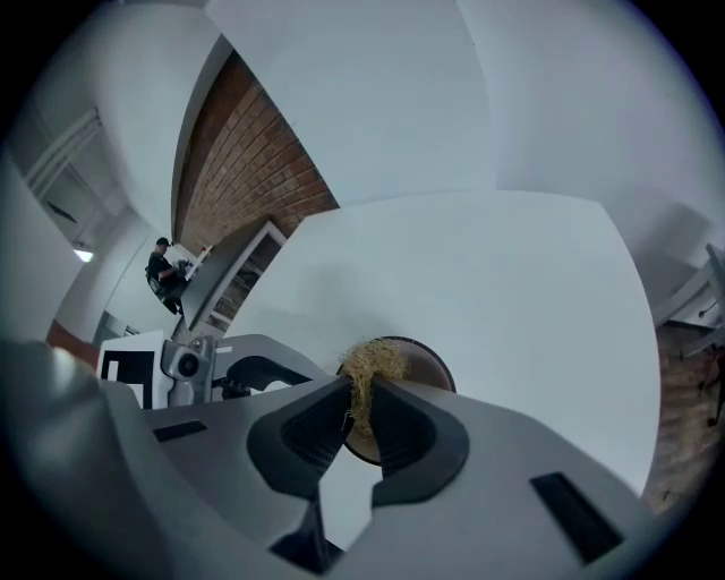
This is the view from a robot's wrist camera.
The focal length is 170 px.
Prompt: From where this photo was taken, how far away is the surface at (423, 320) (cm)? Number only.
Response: 20.4

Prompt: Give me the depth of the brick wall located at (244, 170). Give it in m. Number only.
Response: 0.667

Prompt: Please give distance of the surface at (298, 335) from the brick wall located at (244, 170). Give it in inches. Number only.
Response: 37.0

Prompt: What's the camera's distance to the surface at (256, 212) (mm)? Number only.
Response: 952

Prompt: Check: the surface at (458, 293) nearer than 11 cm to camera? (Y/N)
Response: N

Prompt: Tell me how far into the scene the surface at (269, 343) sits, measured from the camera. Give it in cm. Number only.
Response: 13.8

